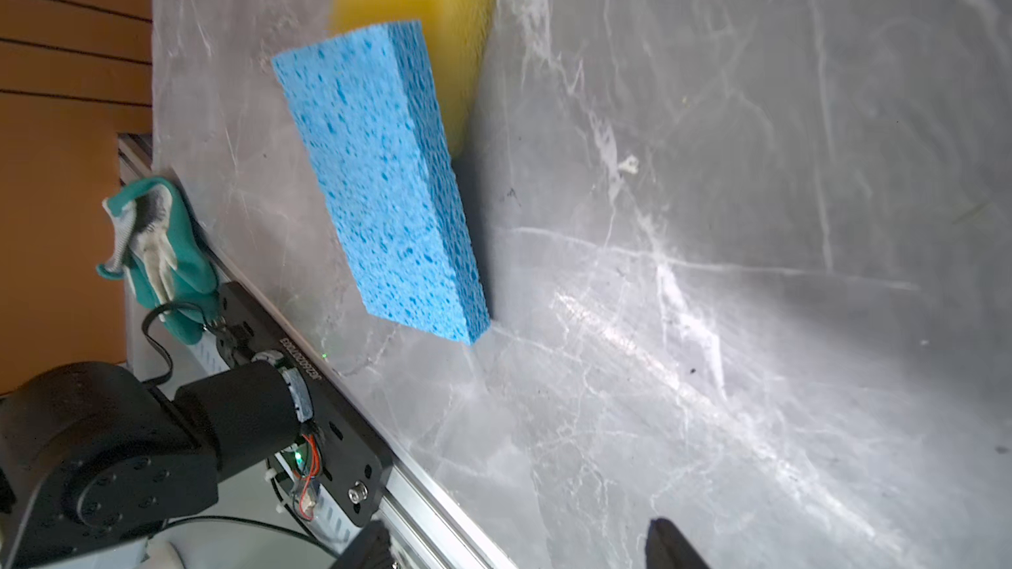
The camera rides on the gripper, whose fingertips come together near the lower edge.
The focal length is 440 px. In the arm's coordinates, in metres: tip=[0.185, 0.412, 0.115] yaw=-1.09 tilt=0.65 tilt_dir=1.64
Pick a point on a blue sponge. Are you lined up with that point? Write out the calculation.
Blue sponge: at (355, 82)
Where the gripper would land, going straight down: (655, 381)
Gap right in the image ≈ -0.101 m
Gap up in the image ≈ 0.105 m
Image right, in the arm's axes = (cos(yaw), sin(yaw)) = (cos(-1.09), sin(-1.09)) = (0.462, -0.887)
Image up, in the arm's axes = (-sin(yaw), cos(yaw)) = (0.887, 0.462)
Move = gap right × image right + gap up × image up = -0.101 × (0.462, -0.887) + 0.105 × (0.887, 0.462) = (0.046, 0.138) m
Goal = tip + move = (0.185, 0.412) + (0.046, 0.138) = (0.231, 0.550) m
Length of the move = √(0.046² + 0.138²) = 0.145 m
Lined up (within 0.02 m)? 0.145 ≥ 0.02, so no
